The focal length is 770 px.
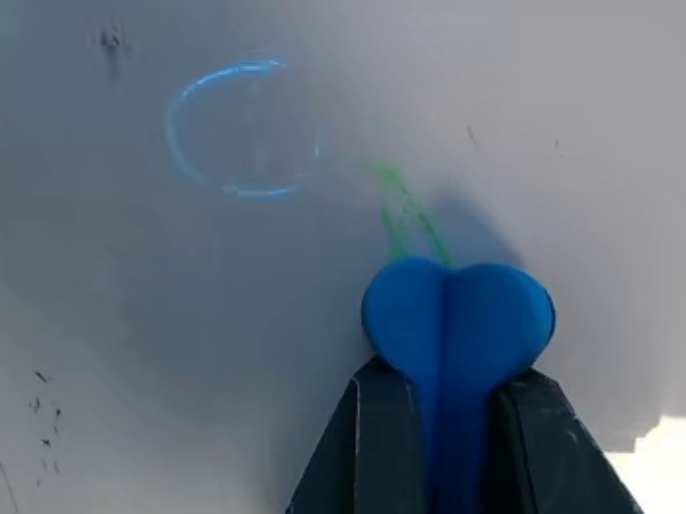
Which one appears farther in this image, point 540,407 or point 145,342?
point 145,342

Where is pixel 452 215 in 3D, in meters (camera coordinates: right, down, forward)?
(0.020, -0.007, 0.138)

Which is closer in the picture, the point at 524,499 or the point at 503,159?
the point at 524,499

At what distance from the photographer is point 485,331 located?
10.8cm

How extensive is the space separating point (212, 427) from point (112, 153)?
0.172 feet

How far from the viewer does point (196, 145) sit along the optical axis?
0.14 meters

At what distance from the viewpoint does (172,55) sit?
5.22 inches

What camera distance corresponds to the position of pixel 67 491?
0.14m

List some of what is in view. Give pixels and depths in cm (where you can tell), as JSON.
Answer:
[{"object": "eraser", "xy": [456, 317], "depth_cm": 11.0}, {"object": "pale blue ring", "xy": [247, 131]}, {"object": "short green stroke", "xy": [401, 219], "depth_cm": 13.8}]

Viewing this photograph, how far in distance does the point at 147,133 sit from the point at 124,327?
1.36 inches

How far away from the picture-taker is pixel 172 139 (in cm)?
13.5

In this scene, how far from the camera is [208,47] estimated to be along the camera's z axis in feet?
0.43

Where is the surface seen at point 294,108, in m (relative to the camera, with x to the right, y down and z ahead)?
(-0.008, -0.025, 0.135)

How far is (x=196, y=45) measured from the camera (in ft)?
0.43

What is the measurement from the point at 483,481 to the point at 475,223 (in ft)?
0.17

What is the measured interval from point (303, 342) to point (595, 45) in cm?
7.3

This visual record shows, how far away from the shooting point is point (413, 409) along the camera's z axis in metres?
0.10

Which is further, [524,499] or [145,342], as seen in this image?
[145,342]
